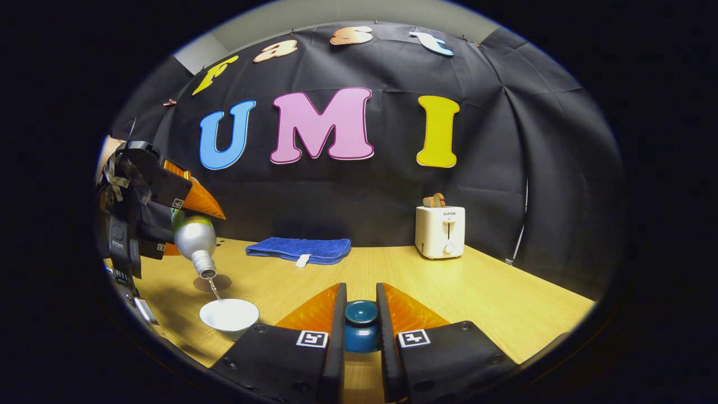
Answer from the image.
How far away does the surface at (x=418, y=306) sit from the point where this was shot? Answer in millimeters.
Close to 97 millimeters.

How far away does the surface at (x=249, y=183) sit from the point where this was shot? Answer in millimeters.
Close to 633 millimeters.

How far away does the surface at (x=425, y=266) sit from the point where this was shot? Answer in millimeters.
Close to 459 millimeters.

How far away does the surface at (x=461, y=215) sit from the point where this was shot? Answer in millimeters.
Close to 466 millimeters.

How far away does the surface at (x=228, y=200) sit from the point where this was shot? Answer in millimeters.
Close to 646 millimeters.

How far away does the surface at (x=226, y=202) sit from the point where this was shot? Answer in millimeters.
Close to 648 millimeters.

